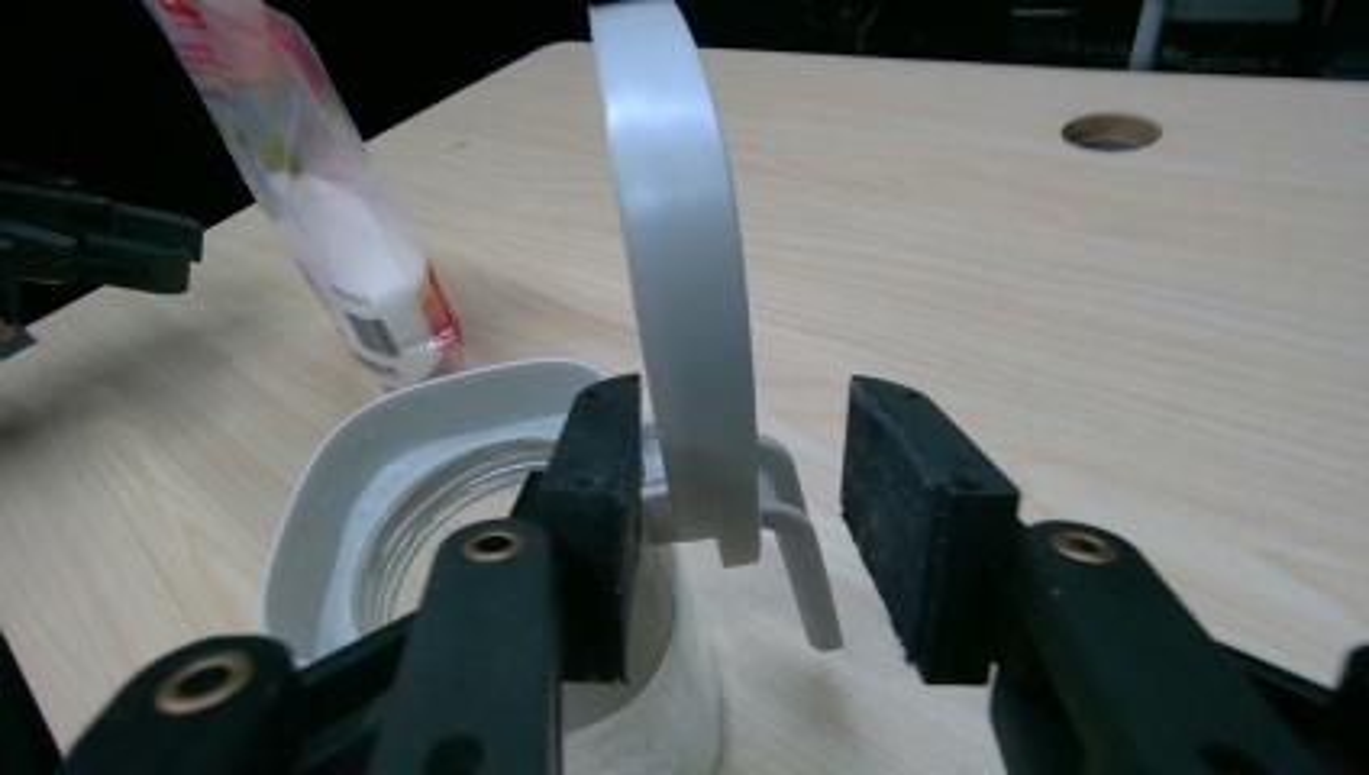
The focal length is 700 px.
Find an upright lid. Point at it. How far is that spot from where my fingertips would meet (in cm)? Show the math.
Where the fingertips would meet: at (738, 428), depth ≈ 11.2 cm
Upright lid: at (673, 243), depth ≈ 7.7 cm
Ahead = object depth - fingertip depth = 7.7 - 11.2 = -3.5 cm
Right of the fingertips ≈ -1.0 cm
Down from the fingertips ≈ -2.2 cm
Total distance = √(ahead² + right² + down²) = √((-3.5)² + (-1.0)² + (-2.2)²) = 4.3 cm
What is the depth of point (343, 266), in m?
0.279
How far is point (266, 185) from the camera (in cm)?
27.0
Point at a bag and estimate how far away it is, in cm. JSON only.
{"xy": [321, 208], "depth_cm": 26.6}
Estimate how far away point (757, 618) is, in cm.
22.2
